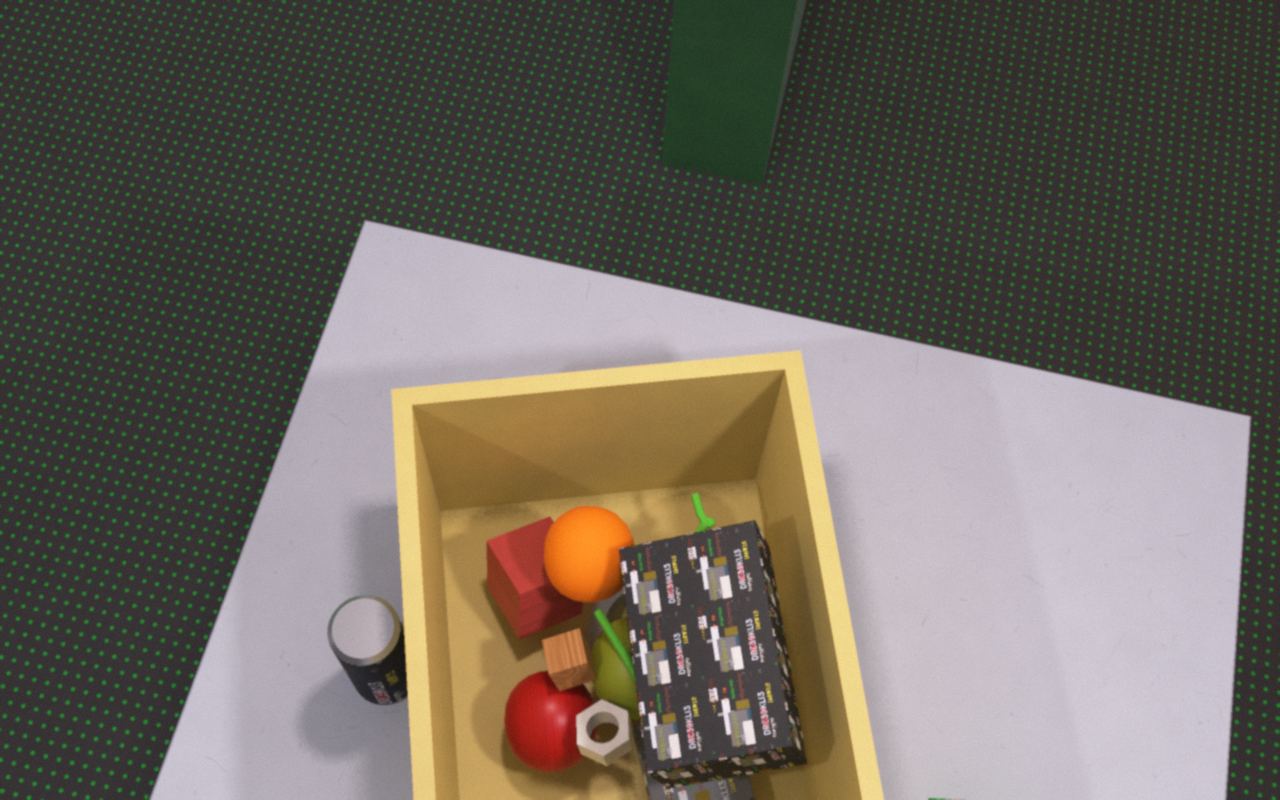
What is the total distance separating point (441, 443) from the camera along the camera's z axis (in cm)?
112.1

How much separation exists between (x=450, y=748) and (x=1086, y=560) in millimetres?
558

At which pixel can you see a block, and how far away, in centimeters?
(569, 659), 109.1 centimeters

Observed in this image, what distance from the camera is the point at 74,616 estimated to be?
75.32 inches

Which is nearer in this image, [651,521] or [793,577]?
[793,577]

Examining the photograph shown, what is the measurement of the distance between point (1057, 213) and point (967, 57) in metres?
0.309

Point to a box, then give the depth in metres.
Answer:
(710, 657), 1.015 metres

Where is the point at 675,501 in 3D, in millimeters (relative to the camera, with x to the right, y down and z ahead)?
(31, 87, 1259)

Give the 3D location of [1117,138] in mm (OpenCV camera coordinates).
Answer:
(743, -407, 2280)

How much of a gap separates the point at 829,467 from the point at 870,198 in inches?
40.37

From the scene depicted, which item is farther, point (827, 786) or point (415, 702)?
point (827, 786)

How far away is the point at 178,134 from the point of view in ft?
7.323

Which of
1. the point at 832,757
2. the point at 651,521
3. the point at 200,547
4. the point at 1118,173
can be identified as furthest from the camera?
the point at 1118,173

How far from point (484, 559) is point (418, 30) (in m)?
1.330

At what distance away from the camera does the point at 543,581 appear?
1134mm

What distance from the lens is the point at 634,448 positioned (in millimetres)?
1175

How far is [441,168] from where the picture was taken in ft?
7.285

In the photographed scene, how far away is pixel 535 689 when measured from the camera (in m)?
1.115

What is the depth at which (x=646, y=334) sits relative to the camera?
4.361 ft
